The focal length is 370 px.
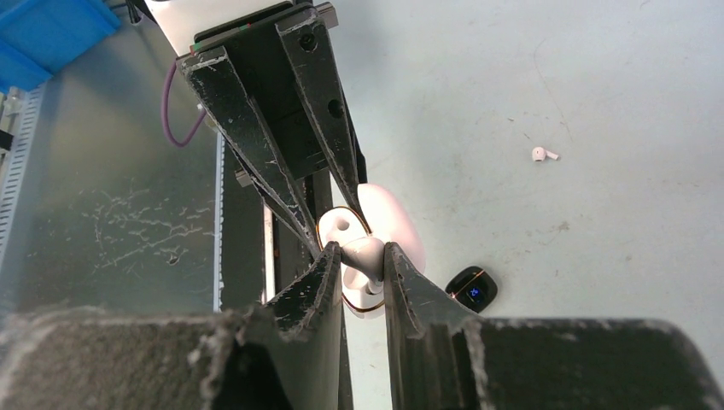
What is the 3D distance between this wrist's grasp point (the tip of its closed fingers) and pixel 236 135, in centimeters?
8.2

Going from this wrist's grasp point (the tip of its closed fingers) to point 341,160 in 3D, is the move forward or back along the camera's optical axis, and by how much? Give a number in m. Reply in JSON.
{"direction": "forward", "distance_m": 0.035}

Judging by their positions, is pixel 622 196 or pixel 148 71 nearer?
pixel 622 196

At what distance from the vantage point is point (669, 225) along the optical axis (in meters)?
0.402

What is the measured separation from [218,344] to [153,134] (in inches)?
25.00

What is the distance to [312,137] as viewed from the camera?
219 millimetres

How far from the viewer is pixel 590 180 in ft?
1.424

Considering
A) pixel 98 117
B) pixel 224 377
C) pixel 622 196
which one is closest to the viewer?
pixel 224 377

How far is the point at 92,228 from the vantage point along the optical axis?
0.527m

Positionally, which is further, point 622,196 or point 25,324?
point 25,324

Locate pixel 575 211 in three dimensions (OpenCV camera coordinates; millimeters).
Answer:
(244, 7, 424)

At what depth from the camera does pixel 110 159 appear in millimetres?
568

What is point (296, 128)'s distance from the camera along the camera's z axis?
210 mm

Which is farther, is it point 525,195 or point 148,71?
point 148,71

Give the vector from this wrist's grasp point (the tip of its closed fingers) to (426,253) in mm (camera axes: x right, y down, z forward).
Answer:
(73, 39, 287)

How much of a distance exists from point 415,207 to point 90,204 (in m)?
0.479

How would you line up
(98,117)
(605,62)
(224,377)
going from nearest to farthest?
(224,377), (605,62), (98,117)

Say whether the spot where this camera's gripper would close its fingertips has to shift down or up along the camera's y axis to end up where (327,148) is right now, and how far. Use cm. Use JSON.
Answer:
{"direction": "up", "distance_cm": 4.6}

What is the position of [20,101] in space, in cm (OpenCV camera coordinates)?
(-61.9, -18.7, 65.3)

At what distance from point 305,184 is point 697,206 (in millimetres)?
461

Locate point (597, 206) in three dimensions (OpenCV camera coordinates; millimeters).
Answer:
(269, 1, 422)

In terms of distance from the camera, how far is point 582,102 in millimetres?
470

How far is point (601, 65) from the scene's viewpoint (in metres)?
0.485

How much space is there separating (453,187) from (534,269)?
132mm

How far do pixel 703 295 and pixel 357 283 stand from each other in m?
0.421

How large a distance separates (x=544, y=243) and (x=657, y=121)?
21.5 centimetres

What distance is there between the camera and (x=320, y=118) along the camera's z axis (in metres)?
0.180
